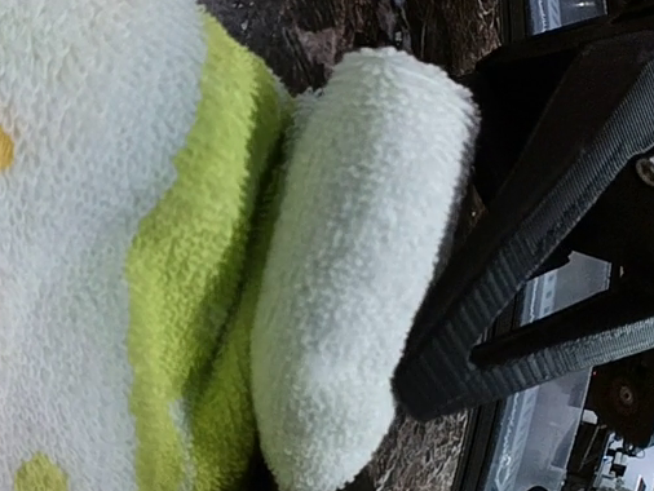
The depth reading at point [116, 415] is 64 mm.
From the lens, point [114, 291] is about 62 mm away.
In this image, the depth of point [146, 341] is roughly 67 mm.
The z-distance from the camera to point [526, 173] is 71 mm.
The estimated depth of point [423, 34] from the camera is 139 mm.
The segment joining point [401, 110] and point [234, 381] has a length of 52 mm.
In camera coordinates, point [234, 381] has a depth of 73 mm.
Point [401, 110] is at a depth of 62 mm.
